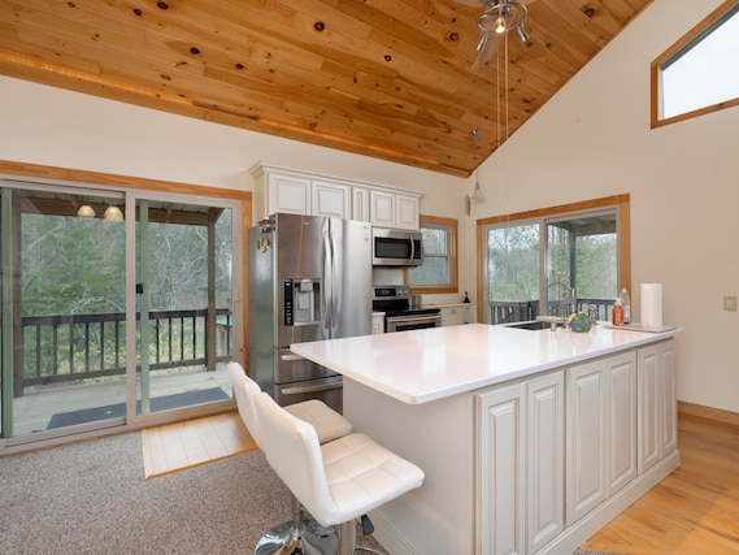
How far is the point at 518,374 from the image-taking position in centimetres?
141

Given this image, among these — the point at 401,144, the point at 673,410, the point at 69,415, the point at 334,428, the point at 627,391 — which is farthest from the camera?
the point at 401,144

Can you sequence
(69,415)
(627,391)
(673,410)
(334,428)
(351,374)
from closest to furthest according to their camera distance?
(351,374)
(334,428)
(627,391)
(673,410)
(69,415)

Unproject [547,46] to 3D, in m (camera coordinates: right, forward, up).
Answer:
(1.77, 3.62, 2.29)

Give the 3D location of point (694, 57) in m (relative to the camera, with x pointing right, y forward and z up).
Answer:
(3.02, 3.38, 2.04)

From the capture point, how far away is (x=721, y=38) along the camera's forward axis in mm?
3244

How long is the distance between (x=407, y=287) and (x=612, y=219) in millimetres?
2343

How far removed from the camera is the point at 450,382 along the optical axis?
127cm

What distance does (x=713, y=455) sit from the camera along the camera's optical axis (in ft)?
8.57

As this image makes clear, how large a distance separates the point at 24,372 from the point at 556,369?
3800 mm

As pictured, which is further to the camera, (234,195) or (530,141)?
(530,141)

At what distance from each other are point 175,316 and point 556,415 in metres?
3.24

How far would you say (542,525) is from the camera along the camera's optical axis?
1.58m

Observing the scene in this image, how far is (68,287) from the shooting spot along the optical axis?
3.05m

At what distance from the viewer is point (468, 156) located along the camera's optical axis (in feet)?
16.5

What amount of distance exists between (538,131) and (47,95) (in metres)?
4.85

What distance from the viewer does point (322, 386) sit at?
3.35 m

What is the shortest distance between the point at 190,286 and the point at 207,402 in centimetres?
113

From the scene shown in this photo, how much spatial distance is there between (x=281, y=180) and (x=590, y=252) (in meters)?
3.45

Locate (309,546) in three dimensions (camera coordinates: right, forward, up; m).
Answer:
(-0.27, 1.68, -1.23)

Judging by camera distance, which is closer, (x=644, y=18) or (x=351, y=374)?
(x=351, y=374)

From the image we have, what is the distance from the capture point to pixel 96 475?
2.47m

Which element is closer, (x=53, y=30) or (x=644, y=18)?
(x=53, y=30)
